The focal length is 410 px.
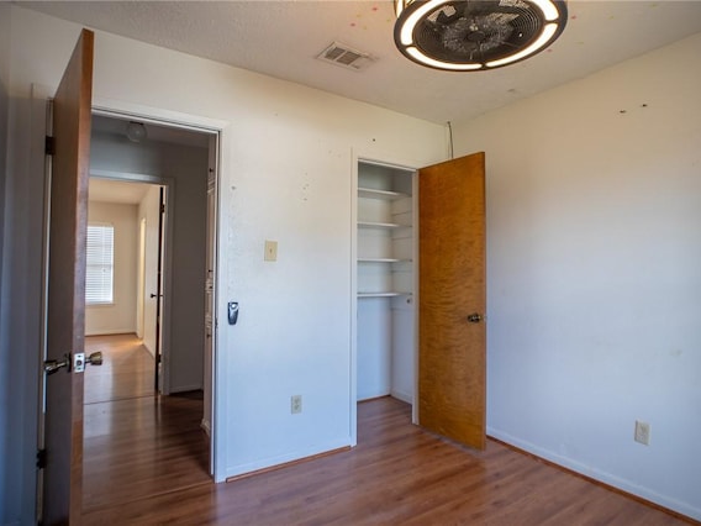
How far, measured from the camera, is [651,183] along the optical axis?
7.04 feet

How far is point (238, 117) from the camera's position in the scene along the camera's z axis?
8.18ft

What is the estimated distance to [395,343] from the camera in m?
4.01

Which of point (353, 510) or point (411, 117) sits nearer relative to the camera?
point (353, 510)

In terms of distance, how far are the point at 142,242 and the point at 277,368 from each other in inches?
230

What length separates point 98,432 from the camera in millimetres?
3168

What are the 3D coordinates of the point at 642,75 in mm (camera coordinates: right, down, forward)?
(1618, -1036, 2192)

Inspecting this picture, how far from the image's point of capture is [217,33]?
212cm

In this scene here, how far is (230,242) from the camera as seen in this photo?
8.04 ft

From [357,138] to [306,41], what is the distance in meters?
0.87

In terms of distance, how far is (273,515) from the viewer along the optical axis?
205 centimetres

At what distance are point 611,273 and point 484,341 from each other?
86 cm

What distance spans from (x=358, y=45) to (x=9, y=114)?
5.56 feet

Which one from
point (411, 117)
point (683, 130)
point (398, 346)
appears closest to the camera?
point (683, 130)

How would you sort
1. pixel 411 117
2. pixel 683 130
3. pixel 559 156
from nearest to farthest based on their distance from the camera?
pixel 683 130
pixel 559 156
pixel 411 117

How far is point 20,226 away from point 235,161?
1.08 m

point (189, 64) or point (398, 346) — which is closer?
point (189, 64)

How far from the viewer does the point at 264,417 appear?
255cm

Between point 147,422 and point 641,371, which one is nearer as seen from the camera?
point 641,371

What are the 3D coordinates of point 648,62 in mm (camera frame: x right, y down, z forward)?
(1635, -1099, 2168)

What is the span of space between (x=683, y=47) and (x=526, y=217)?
1206 millimetres

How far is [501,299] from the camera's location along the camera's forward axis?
2.95 metres

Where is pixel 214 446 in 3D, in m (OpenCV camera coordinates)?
(-0.79, 1.06, 2.40)
